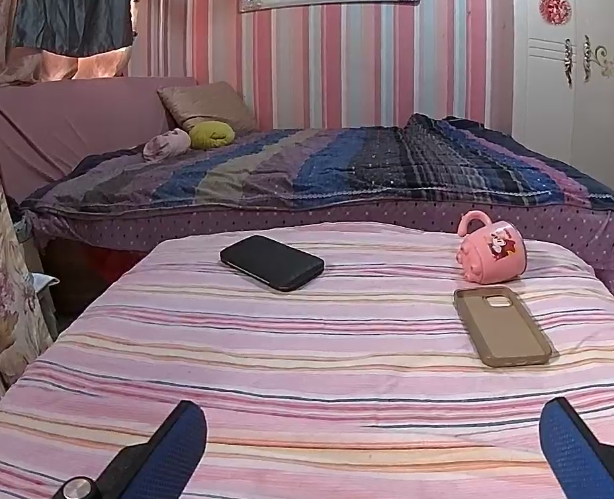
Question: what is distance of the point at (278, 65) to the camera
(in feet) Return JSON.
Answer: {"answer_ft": 9.5}

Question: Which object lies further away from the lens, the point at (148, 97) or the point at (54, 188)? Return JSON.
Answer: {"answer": "point at (148, 97)"}

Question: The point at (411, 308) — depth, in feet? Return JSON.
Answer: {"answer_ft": 1.5}

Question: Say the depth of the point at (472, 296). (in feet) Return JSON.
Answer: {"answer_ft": 1.5}

